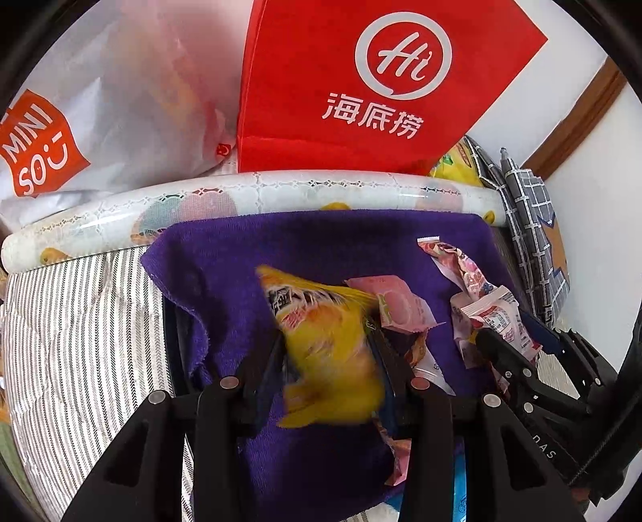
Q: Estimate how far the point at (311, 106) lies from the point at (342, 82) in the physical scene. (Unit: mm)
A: Around 32 mm, point to point.
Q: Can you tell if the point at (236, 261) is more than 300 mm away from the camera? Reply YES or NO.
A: NO
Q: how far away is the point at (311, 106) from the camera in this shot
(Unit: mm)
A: About 164 mm.
